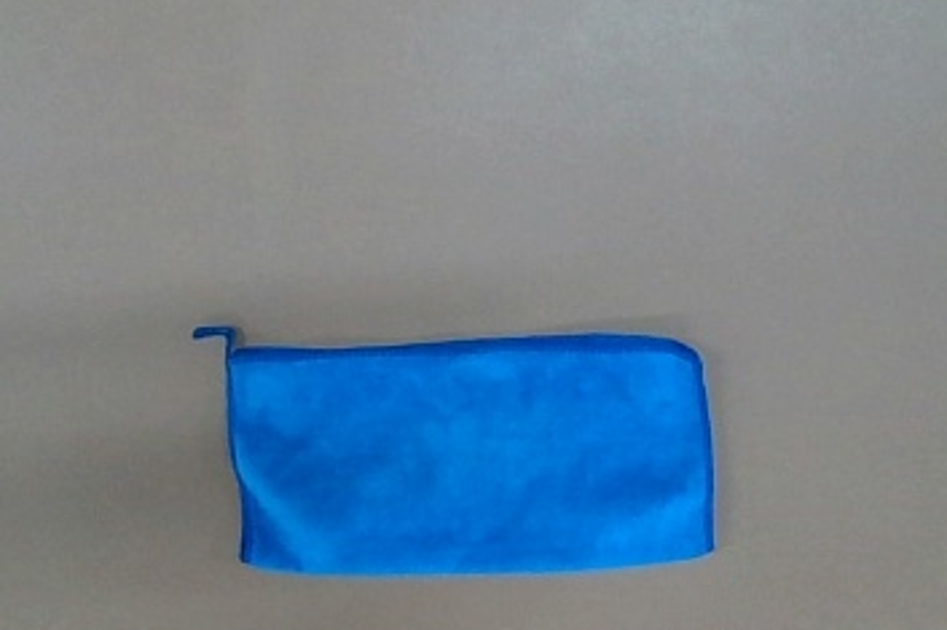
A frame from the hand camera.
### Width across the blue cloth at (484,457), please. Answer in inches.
5.8in

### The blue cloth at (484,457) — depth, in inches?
25.5in

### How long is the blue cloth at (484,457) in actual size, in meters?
0.297m

